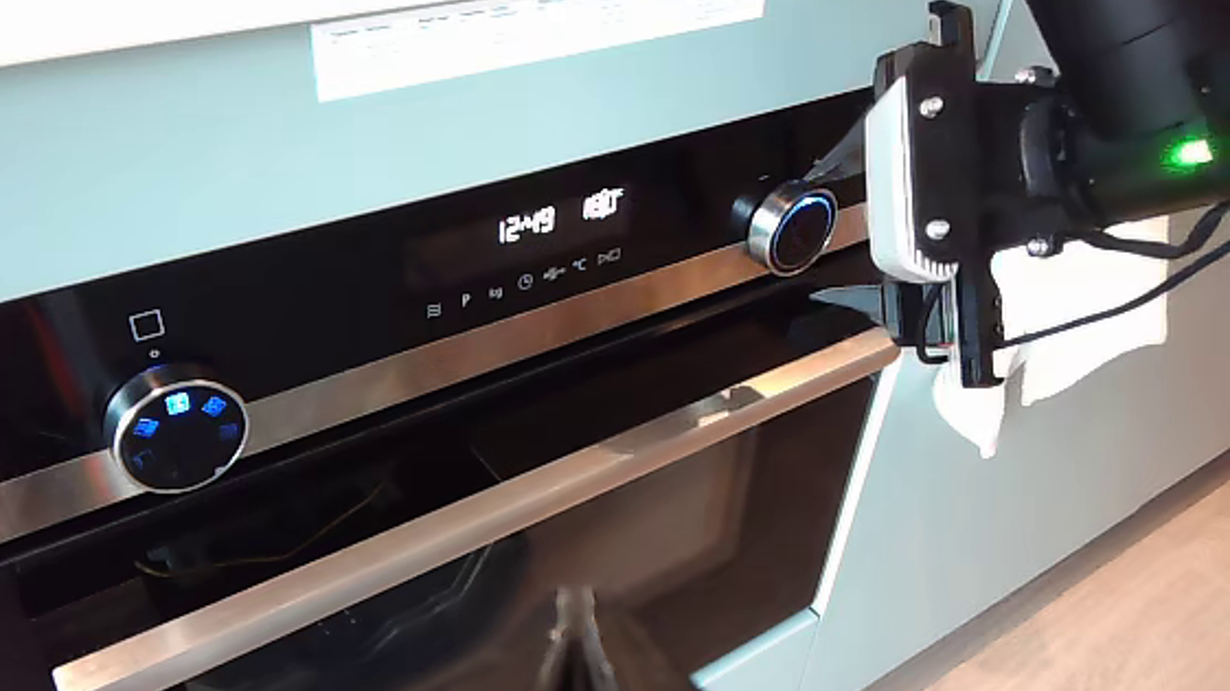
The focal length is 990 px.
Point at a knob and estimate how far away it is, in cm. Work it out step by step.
Pixel: (174, 424)
Opposite edges: (127, 474), (219, 382)
Apparent size = sqrt((219 - 127)^2 + (474 - 382)^2) = 130 px
Actual size ≈ 5.0 cm
Depth = focal length * actual size / apparent size = 990 * 5.0 / 130 = 38.1 cm
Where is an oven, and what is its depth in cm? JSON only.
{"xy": [174, 523], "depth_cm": 42.9}
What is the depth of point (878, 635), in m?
0.999
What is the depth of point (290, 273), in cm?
39.4
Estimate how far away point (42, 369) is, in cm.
35.9
